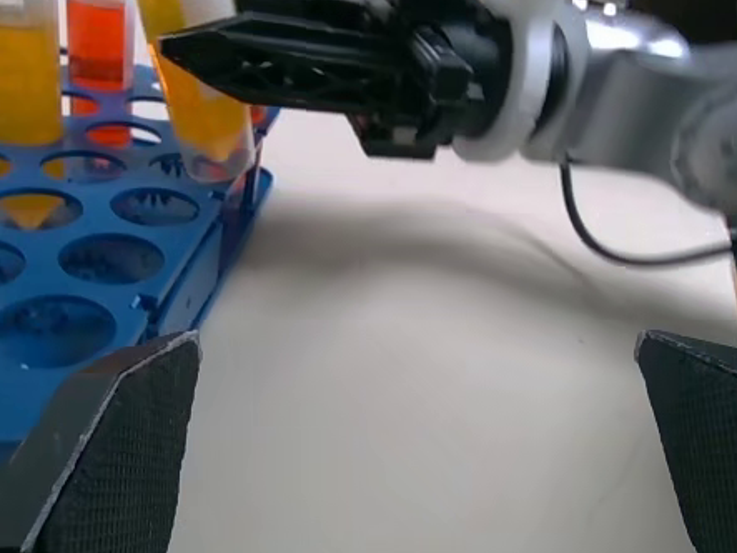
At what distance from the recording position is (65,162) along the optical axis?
239mm

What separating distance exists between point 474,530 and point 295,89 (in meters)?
0.148

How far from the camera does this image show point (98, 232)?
7.76 inches

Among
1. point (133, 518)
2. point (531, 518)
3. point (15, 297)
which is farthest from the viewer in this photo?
point (531, 518)

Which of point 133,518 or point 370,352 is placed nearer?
point 133,518

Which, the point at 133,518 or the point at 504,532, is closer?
the point at 133,518

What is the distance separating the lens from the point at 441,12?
22.7cm

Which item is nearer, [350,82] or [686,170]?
[350,82]

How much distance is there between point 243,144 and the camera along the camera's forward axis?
245 mm

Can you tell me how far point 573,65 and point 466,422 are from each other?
138 millimetres

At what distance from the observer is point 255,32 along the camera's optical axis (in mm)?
207

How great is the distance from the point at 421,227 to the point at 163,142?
0.467 ft

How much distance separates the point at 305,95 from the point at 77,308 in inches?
3.92

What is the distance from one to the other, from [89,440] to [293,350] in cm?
17.6

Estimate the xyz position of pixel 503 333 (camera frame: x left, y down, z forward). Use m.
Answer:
(-0.057, 0.025, 0.280)

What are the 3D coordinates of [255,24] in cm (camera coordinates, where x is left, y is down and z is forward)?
(3.5, -7.9, 20.7)

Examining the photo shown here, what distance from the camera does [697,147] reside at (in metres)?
0.261

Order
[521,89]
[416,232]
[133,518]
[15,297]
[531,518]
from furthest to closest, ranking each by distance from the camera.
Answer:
[416,232] → [521,89] → [531,518] → [15,297] → [133,518]

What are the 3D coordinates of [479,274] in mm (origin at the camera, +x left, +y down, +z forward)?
(-54, -1, 320)

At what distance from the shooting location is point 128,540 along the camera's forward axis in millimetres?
72

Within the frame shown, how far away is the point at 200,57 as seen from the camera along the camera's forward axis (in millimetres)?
207

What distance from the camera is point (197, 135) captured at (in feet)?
0.770

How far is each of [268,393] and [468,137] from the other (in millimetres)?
123
